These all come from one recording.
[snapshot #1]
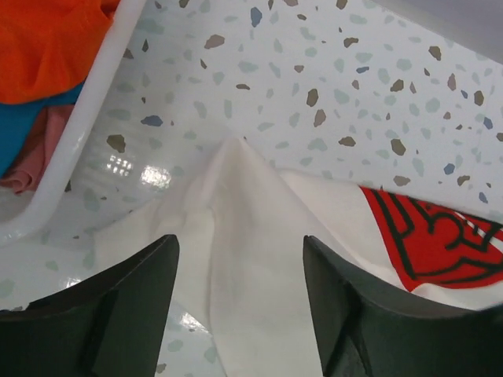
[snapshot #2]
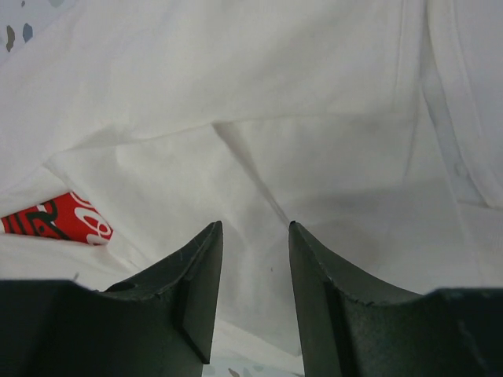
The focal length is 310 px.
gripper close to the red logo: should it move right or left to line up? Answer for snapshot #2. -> Left
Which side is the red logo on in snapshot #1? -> Right
